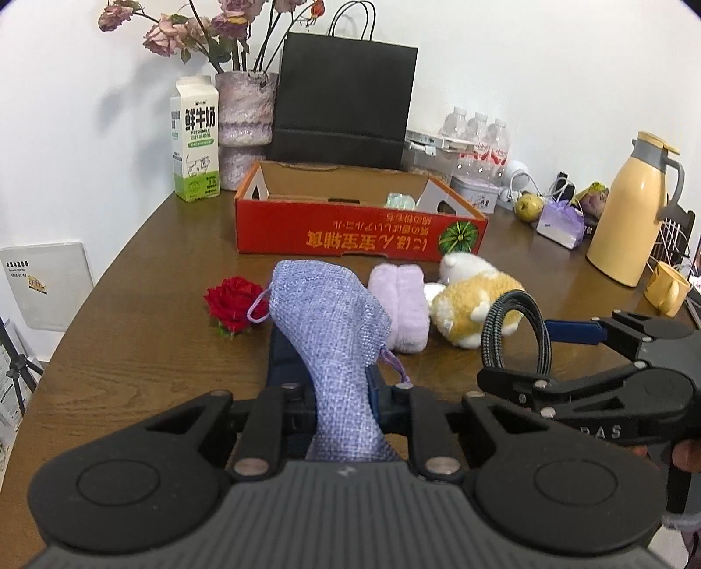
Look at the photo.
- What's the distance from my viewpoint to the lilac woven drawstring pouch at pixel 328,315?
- 14.4 cm from the camera.
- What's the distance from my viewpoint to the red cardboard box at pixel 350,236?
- 39.6 cm from the camera.
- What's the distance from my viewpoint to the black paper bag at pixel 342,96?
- 53.7 cm from the camera.
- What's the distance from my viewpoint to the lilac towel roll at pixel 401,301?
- 27.6 cm from the camera.
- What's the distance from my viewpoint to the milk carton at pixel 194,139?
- 48.3 cm from the camera.
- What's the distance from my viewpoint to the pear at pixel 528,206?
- 65.9 cm from the camera.
